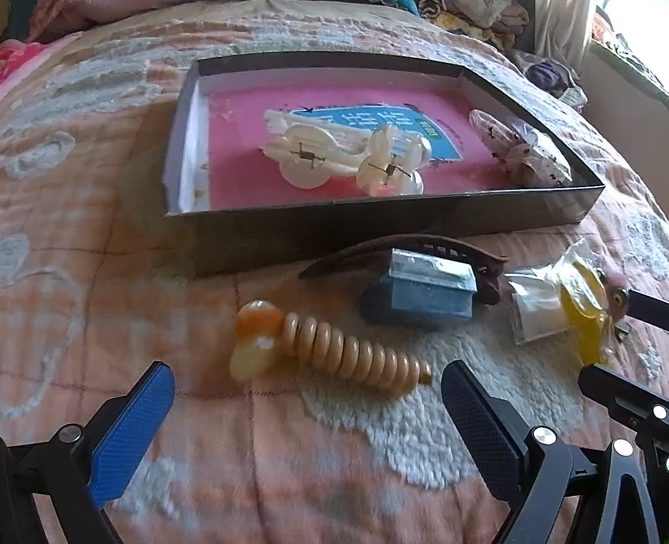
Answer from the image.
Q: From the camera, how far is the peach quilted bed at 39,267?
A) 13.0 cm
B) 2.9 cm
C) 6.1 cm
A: A
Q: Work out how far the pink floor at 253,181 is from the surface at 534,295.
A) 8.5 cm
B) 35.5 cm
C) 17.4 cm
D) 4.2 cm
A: C
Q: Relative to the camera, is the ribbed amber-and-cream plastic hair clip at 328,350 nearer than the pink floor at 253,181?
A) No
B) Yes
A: B
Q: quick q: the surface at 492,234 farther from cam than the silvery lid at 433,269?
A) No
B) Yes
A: B
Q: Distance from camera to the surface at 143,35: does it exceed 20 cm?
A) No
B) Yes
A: B
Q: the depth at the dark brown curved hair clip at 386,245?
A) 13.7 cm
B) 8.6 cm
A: A
